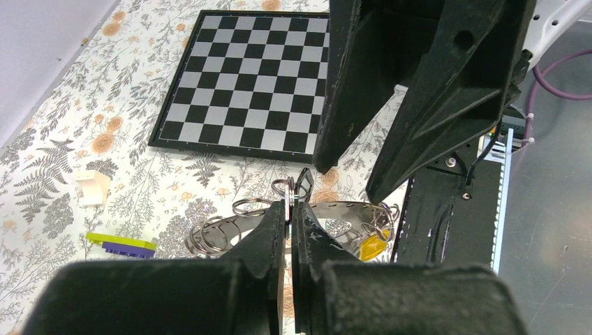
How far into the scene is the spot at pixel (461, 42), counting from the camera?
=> 113 millimetres
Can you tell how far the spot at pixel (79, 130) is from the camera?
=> 554 millimetres
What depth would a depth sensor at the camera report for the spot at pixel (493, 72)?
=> 132 millimetres
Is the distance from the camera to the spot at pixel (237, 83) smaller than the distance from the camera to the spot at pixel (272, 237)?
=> no
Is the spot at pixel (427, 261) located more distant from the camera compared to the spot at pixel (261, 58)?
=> no
